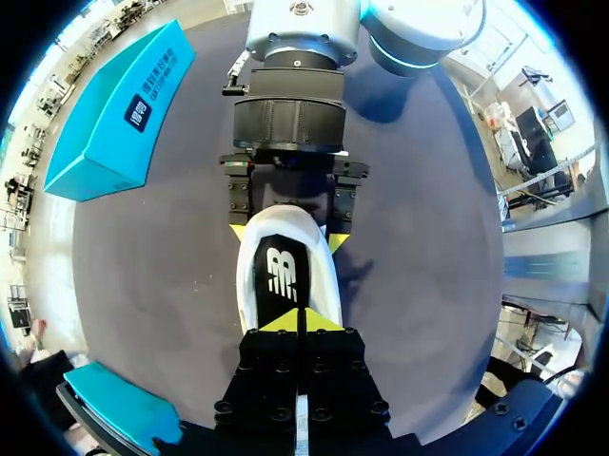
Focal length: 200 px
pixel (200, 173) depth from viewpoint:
257 mm
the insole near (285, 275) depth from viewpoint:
204 mm
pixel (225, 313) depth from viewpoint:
236 mm
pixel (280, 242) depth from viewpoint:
201 mm
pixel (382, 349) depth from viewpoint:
229 mm
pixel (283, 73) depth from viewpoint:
106 mm
